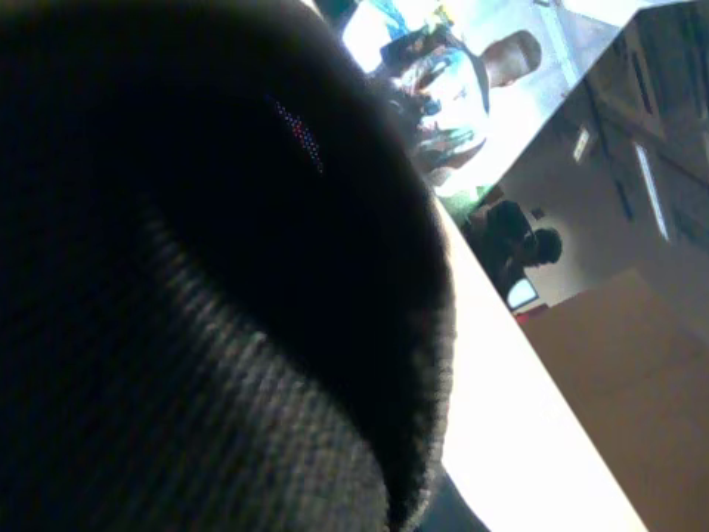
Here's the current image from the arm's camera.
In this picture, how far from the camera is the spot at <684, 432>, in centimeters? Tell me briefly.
Close to 110.8 centimeters.
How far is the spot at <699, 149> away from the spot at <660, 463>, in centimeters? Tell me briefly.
Somewhere around 267.3 centimeters.
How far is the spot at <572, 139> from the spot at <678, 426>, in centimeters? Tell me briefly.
Roughly 276.7 centimeters.
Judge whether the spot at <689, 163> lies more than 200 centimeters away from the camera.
Yes.
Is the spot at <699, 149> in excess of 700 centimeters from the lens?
No.
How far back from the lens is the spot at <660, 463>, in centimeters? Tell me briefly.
Somewhere near 108.0 centimeters.
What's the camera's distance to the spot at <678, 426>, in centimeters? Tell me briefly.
Roughly 112.3 centimeters from the viewpoint.
